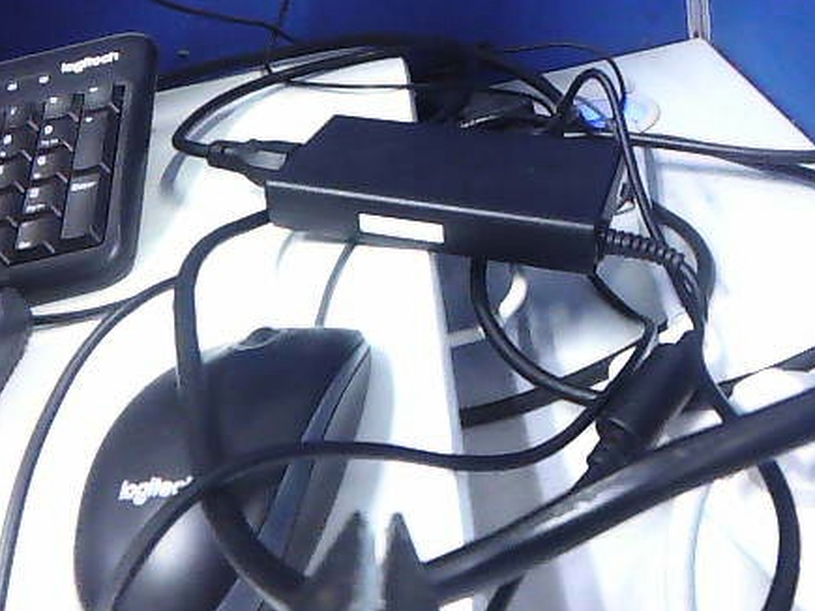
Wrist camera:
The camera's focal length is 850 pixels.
Give the horizontal offset in the image from the fingertips to the black power brick. -> Right by 2.0 centimeters
Give the horizontal offset in the image from the fingertips to the black Logitech mouse. -> Left by 3.7 centimeters
Give the horizontal offset in the image from the fingertips to the separate black keyboard at column 38, row 137. -> Left by 18.6 centimeters
How far is the black Logitech mouse beyond where the jaws currently end, along the gripper axis? -> 10.2 centimeters
How much does the wrist need to advance for the fingertips to be even with the black power brick? -> 20.5 centimeters
